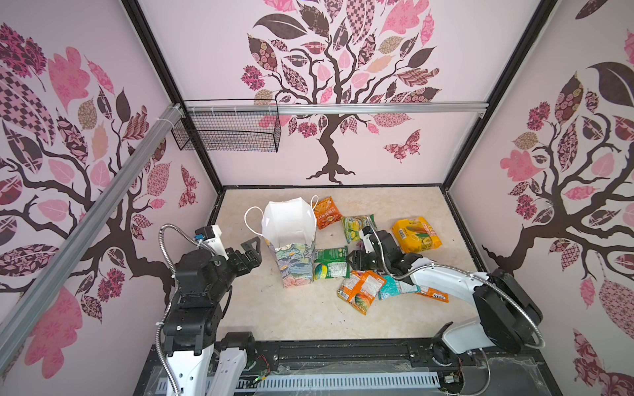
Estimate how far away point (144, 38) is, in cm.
72.7
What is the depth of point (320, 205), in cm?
112.4
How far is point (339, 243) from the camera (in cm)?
101.8
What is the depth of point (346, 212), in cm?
112.9
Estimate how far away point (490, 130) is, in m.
0.980
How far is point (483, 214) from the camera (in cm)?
113.7
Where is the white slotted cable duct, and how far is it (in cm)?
(421, 378), 72.1 cm
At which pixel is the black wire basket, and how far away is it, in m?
(245, 131), 0.814 m
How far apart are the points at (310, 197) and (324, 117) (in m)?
0.402
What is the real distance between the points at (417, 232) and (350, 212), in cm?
30.7
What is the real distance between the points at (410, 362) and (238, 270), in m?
0.601
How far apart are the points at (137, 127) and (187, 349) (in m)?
0.666
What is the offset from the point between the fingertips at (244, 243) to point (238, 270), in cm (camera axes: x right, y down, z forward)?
1.5, 5.2, -8.7
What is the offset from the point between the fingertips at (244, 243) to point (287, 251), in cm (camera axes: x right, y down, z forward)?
11.0, 3.4, 6.4
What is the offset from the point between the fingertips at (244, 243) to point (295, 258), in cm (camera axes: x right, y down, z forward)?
13.1, 6.3, 10.8
